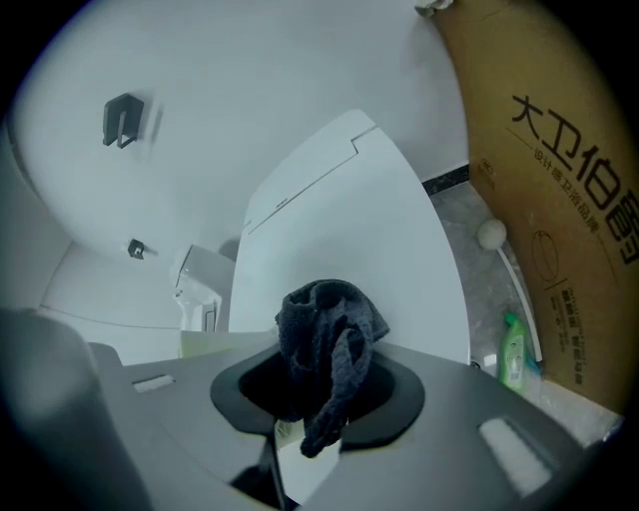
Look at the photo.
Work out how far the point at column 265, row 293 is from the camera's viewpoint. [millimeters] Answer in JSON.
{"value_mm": 223}
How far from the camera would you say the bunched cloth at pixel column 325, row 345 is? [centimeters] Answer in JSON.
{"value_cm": 7.3}
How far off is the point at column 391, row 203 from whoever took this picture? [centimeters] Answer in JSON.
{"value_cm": 13.1}
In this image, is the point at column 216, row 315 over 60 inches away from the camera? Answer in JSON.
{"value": false}
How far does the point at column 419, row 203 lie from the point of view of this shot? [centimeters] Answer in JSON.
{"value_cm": 11.3}
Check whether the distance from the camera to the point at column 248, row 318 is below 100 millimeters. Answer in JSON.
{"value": false}
